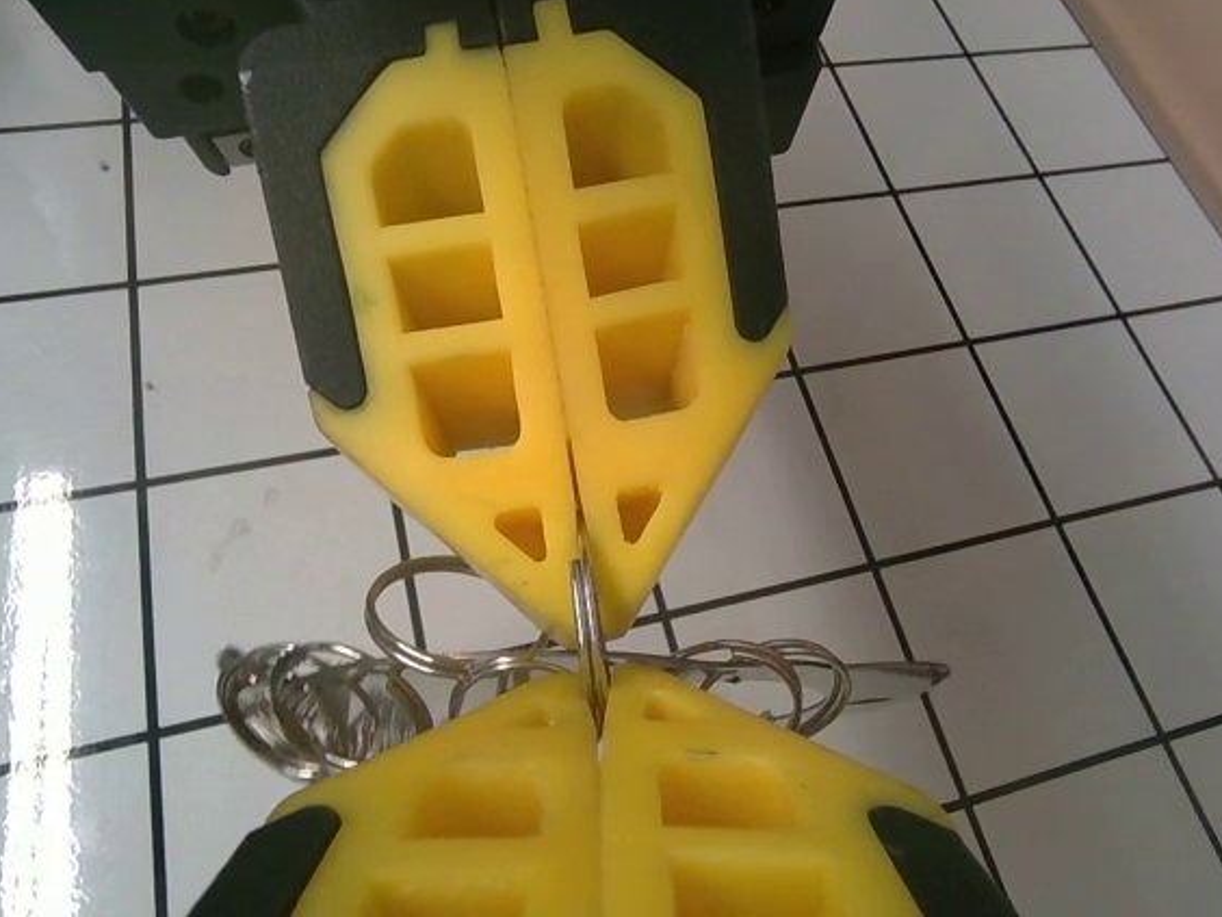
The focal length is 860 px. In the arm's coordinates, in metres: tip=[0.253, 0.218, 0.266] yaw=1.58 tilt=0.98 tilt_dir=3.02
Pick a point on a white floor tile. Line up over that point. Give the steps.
White floor tile: pixel (1099, 430)
Going straight down, the gripper lands at: (469, 829)
Gap right in the picture: about 0.308 m
Gap up in the picture: about 0.180 m
Picture right, in the arm's axes = (cos(yaw), sin(yaw)) = (cos(1.58), sin(1.58)) = (-0.009, 1.000)
Picture up, in the arm's axes = (-sin(yaw), cos(yaw)) = (-1.000, -0.009)
Move = gap right * picture right + gap up * picture up = 0.308 * (-0.009, 1.000) + 0.180 * (-1.000, -0.009) = (-0.183, 0.306) m
New position = tip + move = (0.253, 0.218) + (-0.183, 0.306) = (0.070, 0.524) m
Distance to move = sqrt((-0.183)^2 + 0.306^2) = 0.357 m
Lined up before moving (within 0.02 m)? 0.357 >= 0.02, so no
